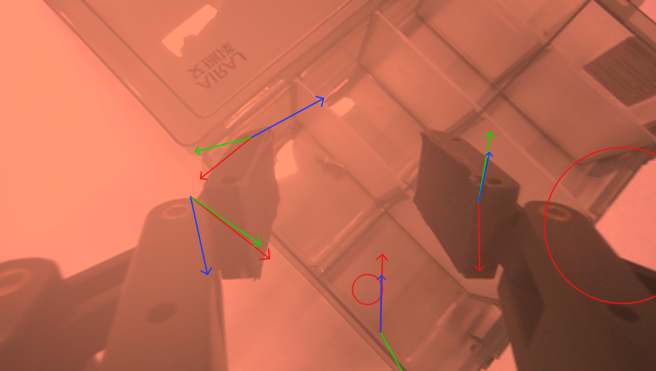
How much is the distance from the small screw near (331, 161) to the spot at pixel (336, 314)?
75 millimetres

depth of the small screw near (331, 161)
171 millimetres

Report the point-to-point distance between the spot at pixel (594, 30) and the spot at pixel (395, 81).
141 millimetres

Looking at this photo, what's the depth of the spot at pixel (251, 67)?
157 millimetres

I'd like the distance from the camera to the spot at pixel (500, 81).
185 millimetres

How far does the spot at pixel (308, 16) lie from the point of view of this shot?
174 millimetres

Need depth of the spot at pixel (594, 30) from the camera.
205 millimetres

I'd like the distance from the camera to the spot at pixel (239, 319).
155 millimetres

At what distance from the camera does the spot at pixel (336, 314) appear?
159 millimetres

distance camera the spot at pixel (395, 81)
172 millimetres

